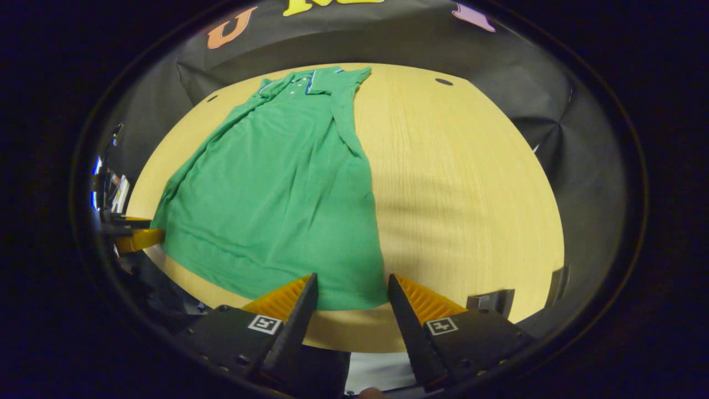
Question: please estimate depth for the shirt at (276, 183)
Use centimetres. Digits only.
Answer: 18.6

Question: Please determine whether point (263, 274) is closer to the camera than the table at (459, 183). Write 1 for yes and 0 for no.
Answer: 1

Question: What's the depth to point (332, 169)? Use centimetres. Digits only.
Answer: 19.5

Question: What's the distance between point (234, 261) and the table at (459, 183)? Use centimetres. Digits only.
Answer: 27.2

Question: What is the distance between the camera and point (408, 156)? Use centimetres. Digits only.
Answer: 20.5

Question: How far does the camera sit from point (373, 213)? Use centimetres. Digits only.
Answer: 17.0

